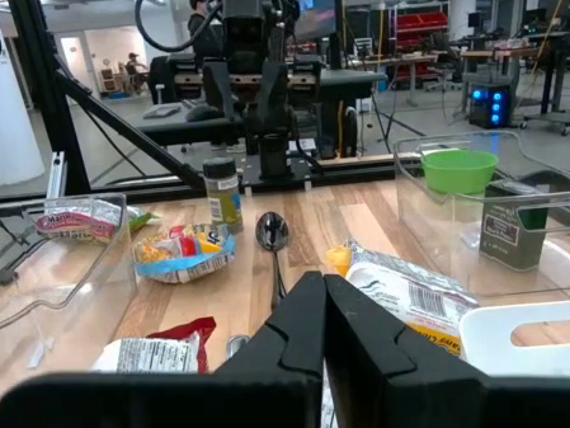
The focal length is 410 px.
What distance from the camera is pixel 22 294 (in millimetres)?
485

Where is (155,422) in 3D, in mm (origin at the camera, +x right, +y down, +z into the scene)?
(-11, 18, 35)

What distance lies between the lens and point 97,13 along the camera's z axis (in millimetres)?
4148

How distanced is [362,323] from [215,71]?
0.45 meters

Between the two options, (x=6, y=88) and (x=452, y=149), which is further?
(x=6, y=88)

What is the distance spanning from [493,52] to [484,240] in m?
4.68

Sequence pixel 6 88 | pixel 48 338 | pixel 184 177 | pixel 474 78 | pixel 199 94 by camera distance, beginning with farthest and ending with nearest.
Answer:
pixel 474 78 > pixel 6 88 > pixel 184 177 > pixel 199 94 > pixel 48 338

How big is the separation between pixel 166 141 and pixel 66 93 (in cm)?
51.2

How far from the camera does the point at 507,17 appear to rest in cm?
434.9

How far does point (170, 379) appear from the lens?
35 millimetres

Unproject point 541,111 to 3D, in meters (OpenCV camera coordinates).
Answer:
(2.876, -1.153, 4.642)

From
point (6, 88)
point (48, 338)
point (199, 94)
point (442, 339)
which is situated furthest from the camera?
point (6, 88)

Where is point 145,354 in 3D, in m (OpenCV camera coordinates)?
(-0.093, 0.094, 0.275)

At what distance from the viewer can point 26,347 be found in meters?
0.39

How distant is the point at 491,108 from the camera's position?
4.55 m

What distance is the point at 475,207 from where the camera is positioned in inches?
14.71

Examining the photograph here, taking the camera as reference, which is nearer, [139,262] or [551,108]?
[139,262]

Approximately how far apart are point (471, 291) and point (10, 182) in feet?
14.42

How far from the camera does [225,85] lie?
0.48 m

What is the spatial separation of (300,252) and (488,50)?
4.74 meters

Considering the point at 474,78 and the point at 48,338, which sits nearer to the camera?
the point at 48,338

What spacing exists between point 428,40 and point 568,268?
4771 mm

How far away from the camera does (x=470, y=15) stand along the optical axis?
174.63 inches
